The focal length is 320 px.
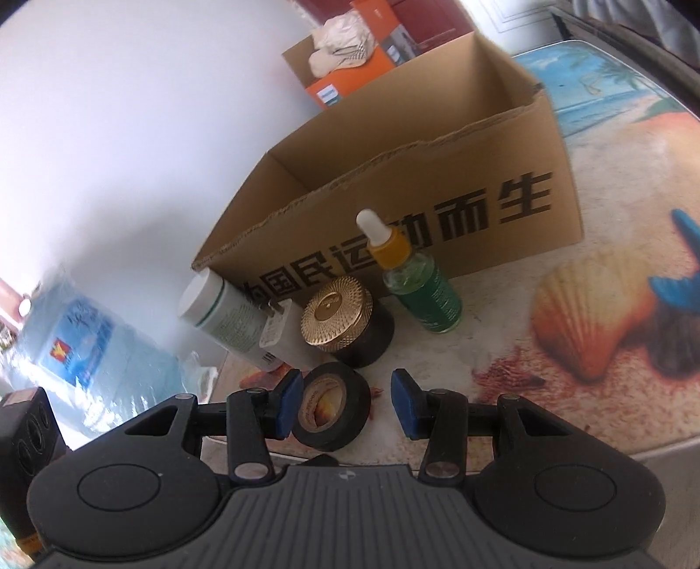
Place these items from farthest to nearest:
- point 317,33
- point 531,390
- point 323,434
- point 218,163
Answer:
1. point 317,33
2. point 218,163
3. point 323,434
4. point 531,390

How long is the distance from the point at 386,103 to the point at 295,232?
216mm

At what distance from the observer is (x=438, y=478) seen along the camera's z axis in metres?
0.055

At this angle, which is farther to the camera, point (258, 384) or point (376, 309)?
point (258, 384)

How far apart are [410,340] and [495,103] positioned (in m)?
0.275

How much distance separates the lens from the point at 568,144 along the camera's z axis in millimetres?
223

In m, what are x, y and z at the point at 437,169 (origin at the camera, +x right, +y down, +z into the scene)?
(0.046, -0.067, 0.155)

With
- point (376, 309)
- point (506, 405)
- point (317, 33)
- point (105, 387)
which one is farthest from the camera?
point (317, 33)

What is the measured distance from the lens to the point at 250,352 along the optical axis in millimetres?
280

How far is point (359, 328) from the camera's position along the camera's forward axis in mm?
213

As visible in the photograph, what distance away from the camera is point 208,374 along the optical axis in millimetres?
648

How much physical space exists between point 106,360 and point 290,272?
0.459m

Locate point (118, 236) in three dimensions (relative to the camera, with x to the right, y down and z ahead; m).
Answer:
(-0.625, -0.170, 0.720)

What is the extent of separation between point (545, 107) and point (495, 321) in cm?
12.9

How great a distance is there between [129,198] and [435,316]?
0.924 meters

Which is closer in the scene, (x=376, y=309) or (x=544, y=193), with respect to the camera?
(x=544, y=193)

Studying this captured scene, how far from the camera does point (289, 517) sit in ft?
0.147

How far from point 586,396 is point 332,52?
1457mm

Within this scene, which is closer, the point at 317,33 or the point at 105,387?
the point at 105,387

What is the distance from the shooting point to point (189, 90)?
89.8 cm

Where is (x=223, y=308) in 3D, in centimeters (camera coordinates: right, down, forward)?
(-10.2, 0.8, 25.4)

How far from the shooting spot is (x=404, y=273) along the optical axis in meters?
0.178

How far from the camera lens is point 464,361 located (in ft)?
0.618
